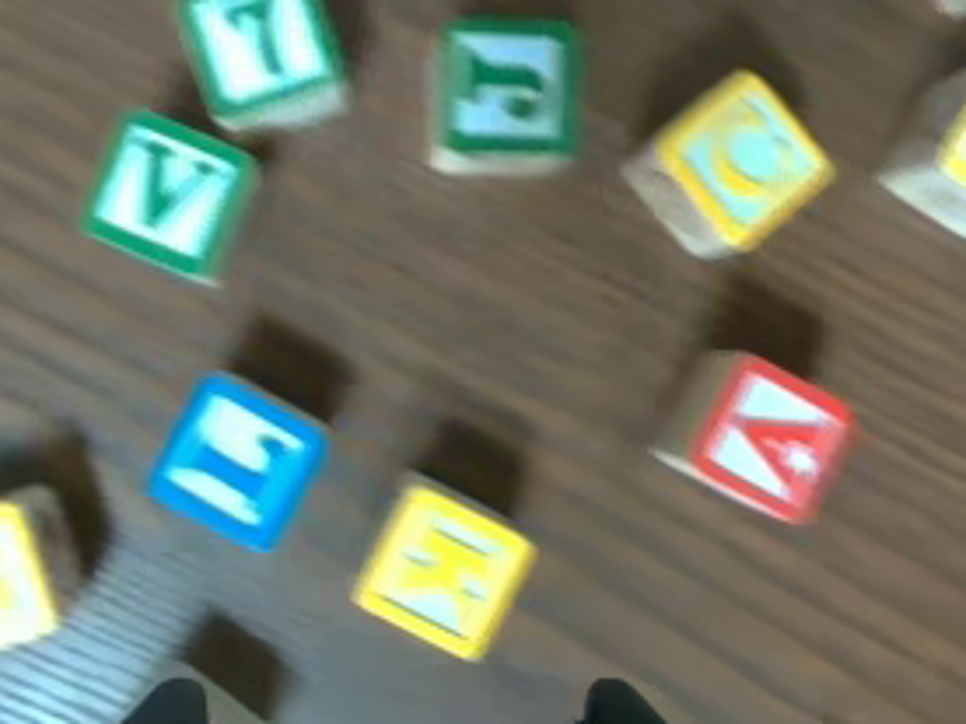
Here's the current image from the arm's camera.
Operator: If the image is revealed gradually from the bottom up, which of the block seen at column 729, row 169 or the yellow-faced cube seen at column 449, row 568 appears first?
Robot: The yellow-faced cube.
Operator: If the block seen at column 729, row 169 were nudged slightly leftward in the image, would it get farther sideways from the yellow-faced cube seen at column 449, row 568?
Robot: No.
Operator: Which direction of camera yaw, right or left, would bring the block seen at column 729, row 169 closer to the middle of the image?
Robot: Right.
